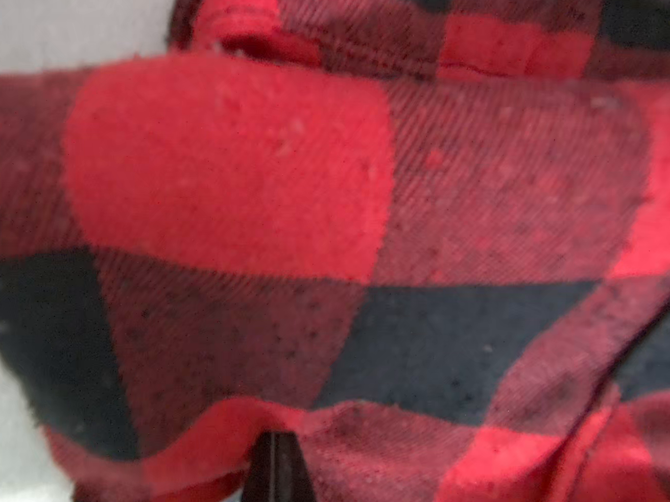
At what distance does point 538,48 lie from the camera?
8.8 cm

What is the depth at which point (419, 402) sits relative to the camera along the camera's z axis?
9.2 centimetres

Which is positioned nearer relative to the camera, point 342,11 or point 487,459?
point 342,11

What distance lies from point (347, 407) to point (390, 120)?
65 millimetres

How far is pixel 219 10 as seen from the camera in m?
0.063

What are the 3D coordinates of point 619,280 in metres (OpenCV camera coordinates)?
(0.055, 0.006, 0.078)

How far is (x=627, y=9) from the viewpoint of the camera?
92 millimetres

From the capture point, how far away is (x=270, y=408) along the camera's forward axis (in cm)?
7.9

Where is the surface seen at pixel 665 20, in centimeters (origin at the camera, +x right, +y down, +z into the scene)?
(7.5, -5.0, 9.5)

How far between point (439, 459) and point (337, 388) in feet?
0.140

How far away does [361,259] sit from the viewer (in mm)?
67

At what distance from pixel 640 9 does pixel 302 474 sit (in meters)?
0.126

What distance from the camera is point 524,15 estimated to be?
0.085 meters

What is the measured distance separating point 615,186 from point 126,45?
9.1 centimetres

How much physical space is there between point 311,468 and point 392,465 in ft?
0.075

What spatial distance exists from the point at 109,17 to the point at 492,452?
0.134 meters

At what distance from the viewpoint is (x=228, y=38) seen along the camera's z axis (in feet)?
0.212

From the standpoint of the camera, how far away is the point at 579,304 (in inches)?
3.14

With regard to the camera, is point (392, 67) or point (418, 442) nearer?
point (392, 67)

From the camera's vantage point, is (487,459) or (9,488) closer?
(9,488)

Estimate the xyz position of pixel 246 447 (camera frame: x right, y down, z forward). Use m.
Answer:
(-0.022, 0.046, 0.081)
